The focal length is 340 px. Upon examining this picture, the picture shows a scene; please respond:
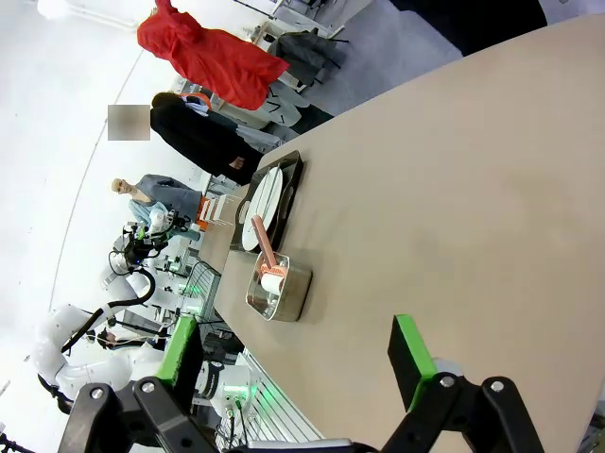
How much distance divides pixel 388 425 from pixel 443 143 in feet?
1.199

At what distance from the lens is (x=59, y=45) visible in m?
3.239

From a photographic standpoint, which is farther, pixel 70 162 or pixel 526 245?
pixel 70 162

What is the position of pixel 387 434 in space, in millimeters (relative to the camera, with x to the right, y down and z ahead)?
(98, 238, 346)

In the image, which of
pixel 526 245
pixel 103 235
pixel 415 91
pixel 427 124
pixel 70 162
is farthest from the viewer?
pixel 103 235

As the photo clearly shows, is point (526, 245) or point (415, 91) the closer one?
point (526, 245)

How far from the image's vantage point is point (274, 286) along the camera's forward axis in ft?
2.199

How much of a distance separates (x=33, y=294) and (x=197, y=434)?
199.74 inches

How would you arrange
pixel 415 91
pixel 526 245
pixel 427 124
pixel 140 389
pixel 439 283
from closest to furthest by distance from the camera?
pixel 140 389
pixel 526 245
pixel 439 283
pixel 427 124
pixel 415 91

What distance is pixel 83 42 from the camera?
341.8 cm

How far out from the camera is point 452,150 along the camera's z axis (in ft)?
1.343

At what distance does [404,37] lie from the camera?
215.8 cm

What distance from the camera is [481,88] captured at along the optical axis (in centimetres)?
38.3

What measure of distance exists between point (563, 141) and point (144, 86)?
4.812 m

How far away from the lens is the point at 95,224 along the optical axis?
3951 mm

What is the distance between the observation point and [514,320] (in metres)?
0.266

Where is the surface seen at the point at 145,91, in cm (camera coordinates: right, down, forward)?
(-214.0, -190.6, 400.1)

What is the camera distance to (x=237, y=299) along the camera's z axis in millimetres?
969

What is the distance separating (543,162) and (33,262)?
16.480 feet

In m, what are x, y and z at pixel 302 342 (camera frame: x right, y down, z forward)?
(-0.003, 0.194, 0.585)

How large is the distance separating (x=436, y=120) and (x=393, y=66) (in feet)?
6.757

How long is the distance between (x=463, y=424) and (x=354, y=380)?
37.7cm

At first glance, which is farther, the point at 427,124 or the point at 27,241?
the point at 27,241
